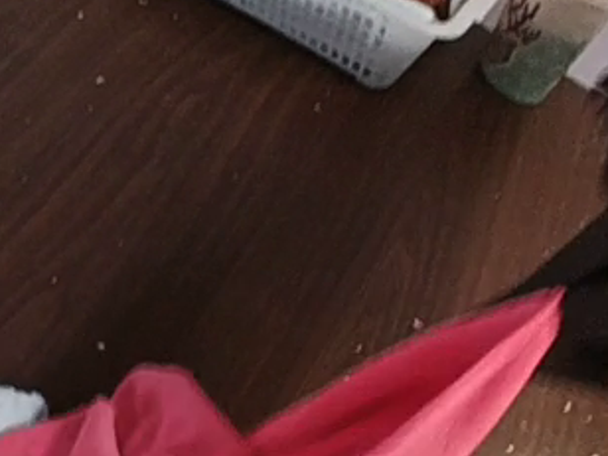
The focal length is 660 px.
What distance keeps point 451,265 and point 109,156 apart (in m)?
0.26

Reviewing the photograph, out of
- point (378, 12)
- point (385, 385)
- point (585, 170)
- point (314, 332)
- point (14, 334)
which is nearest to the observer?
point (385, 385)

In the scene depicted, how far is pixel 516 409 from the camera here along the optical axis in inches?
16.57

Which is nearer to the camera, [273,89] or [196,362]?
[196,362]

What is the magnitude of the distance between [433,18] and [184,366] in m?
0.33

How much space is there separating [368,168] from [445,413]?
1.046ft

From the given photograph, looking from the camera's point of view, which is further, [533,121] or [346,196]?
[533,121]

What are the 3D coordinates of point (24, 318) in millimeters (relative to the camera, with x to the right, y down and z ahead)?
(-165, 52, 365)

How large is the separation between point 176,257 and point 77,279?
0.07 metres

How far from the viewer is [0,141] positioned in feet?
1.43

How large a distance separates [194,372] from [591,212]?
381mm

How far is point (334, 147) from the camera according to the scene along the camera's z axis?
510mm

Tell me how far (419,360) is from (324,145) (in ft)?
0.99

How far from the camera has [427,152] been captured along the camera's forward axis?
1.756 ft

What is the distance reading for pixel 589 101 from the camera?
2.164ft

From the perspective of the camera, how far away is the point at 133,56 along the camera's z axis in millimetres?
514

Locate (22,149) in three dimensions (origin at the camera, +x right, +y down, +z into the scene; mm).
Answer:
(-195, -59, 435)

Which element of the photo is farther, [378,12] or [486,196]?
[486,196]

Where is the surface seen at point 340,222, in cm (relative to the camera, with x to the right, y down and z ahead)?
(2.6, -0.4, 46.9)

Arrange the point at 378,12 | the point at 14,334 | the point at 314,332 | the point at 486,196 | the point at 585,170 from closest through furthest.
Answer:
the point at 14,334
the point at 314,332
the point at 378,12
the point at 486,196
the point at 585,170

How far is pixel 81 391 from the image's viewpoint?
1.148 feet

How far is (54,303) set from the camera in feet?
1.23

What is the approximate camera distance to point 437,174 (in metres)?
0.52
